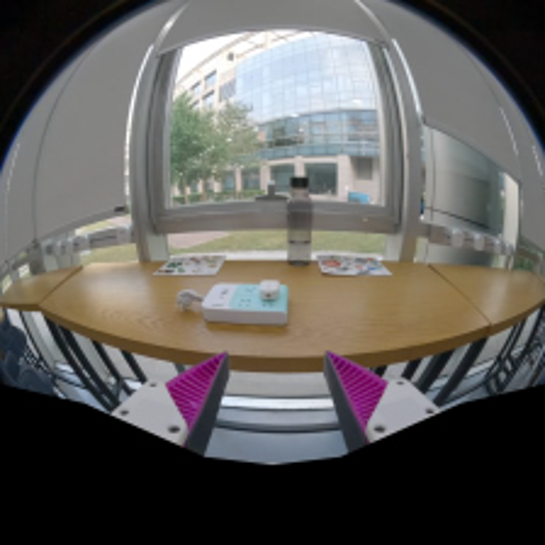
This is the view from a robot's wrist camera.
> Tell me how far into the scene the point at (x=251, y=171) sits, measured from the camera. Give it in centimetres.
The point at (x=251, y=171) sits about 66.8 centimetres away.
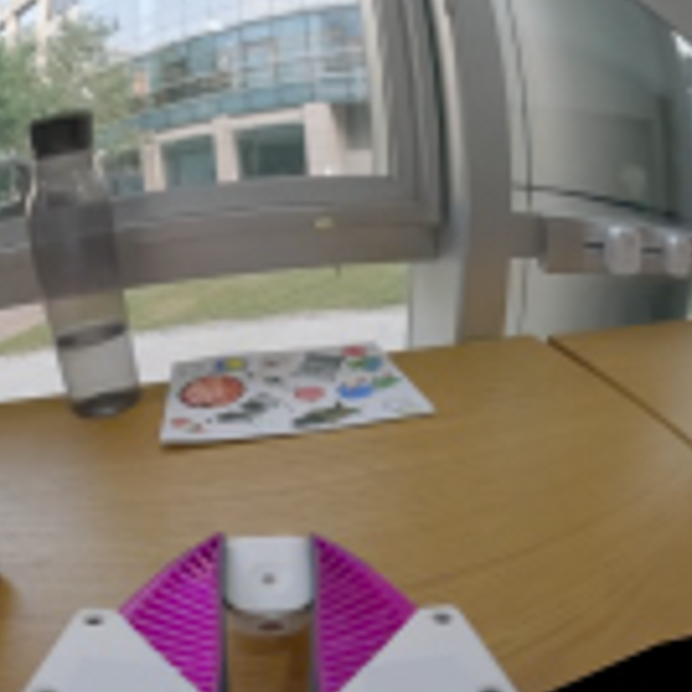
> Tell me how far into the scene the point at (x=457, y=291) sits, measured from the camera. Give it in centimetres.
The point at (x=457, y=291) sits about 47.3 centimetres away.
